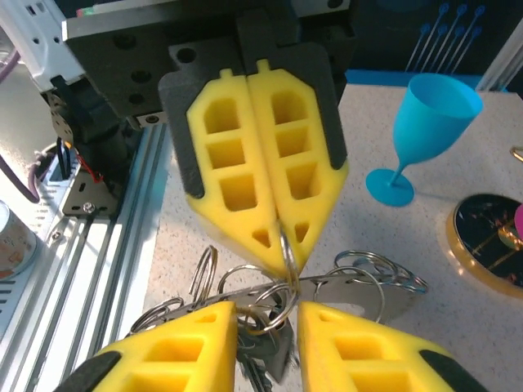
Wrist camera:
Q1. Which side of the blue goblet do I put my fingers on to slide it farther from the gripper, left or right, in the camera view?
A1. left

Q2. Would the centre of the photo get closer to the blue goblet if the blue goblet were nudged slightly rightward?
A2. no

